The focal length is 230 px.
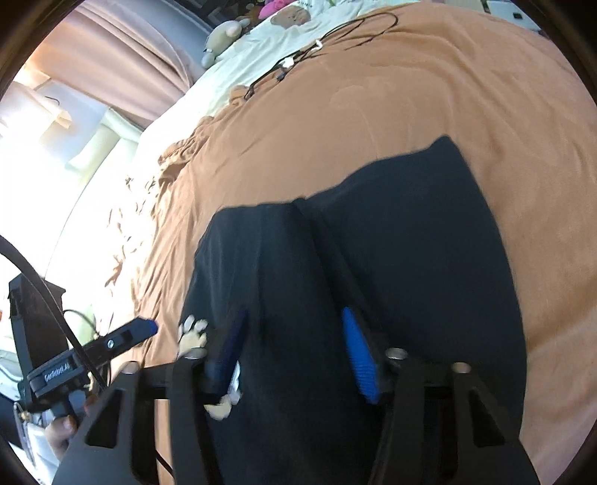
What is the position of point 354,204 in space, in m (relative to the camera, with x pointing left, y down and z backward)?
(-0.044, -0.037, -0.172)

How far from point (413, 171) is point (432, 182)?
0.02 metres

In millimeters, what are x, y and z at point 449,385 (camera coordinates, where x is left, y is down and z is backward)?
(-53, 46, -61)

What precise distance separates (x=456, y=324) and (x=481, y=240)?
0.175 ft

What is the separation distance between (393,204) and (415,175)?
0.03m

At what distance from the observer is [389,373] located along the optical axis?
7.2 centimetres

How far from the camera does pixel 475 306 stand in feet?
0.34

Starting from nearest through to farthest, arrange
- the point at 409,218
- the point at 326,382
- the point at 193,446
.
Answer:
1. the point at 193,446
2. the point at 326,382
3. the point at 409,218

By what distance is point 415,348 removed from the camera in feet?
0.37

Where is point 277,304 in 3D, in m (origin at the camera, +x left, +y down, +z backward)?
(0.010, 0.029, -0.134)

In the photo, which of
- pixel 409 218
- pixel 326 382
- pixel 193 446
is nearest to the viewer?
pixel 193 446

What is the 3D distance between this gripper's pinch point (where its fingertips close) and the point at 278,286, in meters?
0.02

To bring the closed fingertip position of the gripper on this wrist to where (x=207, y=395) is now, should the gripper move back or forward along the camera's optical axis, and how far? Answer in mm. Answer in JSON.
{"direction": "back", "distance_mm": 65}

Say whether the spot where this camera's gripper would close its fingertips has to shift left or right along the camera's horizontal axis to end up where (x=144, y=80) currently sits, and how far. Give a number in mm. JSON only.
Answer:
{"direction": "left", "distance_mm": 965}

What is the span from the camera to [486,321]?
9.6 centimetres

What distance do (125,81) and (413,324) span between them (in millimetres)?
1852

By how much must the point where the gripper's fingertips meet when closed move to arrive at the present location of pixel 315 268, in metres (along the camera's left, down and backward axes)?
(-0.011, -0.028, -0.014)

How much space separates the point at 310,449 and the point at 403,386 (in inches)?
2.47

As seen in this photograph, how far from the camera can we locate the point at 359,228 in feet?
0.53

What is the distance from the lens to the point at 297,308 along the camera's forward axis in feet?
0.42

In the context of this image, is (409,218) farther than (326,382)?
Yes

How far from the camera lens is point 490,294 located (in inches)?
3.94

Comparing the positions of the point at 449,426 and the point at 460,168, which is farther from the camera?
the point at 460,168

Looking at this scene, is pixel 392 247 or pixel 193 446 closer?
pixel 193 446

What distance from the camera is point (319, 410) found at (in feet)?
0.32

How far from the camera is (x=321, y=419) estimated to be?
0.305 feet

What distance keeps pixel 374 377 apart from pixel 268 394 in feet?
0.20
